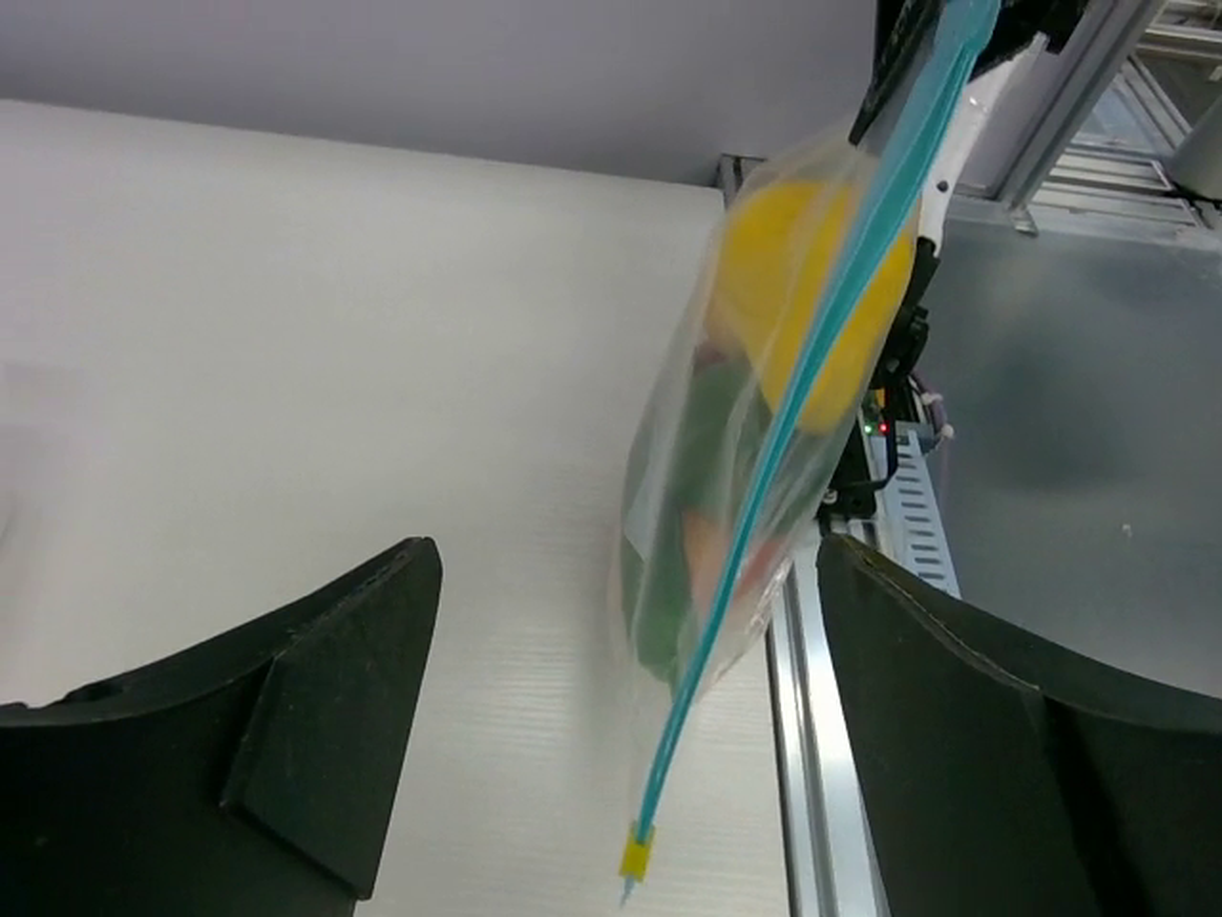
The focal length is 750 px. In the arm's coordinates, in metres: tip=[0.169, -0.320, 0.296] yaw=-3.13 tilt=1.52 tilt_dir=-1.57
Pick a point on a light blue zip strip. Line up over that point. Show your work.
Light blue zip strip: pixel (965, 27)
Going straight down, the gripper lands at: (576, 836)
Gap right in the picture ≈ 0.080 m
Gap up in the picture ≈ 0.126 m
Picture right, in the arm's axes = (cos(yaw), sin(yaw)) = (cos(-3.13), sin(-3.13)) = (-1.000, -0.012)
Picture up, in the arm's axes = (-sin(yaw), cos(yaw)) = (0.012, -1.000)
Move = gap right × picture right + gap up × picture up = 0.080 × (-1.000, -0.012) + 0.126 × (0.012, -1.000) = (-0.078, -0.127) m
Goal = tip + move = (0.169, -0.320) + (-0.078, -0.127) = (0.091, -0.447) m
Length of the move = √((-0.078)² + (-0.127)²) = 0.149 m
Lined up to begin with (within 0.02 m)? 0.149 ≥ 0.02, so no
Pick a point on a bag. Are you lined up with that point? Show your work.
Bag: pixel (808, 266)
Going straight down, the gripper lands at: (576, 836)
Gap right in the picture ≈ 0.057 m
Gap up in the picture ≈ 0.113 m
Picture right, in the arm's axes = (cos(yaw), sin(yaw)) = (cos(-3.13), sin(-3.13)) = (-1.000, -0.012)
Picture up, in the arm's axes = (-sin(yaw), cos(yaw)) = (0.012, -1.000)
Move = gap right × picture right + gap up × picture up = 0.057 × (-1.000, -0.012) + 0.113 × (0.012, -1.000) = (-0.056, -0.114) m
Goal = tip + move = (0.169, -0.320) + (-0.056, -0.114) = (0.113, -0.434) m
Length of the move = √((-0.056)² + (-0.114)²) = 0.127 m
Lined up (within 0.02 m)? 0.127 ≥ 0.02, so no
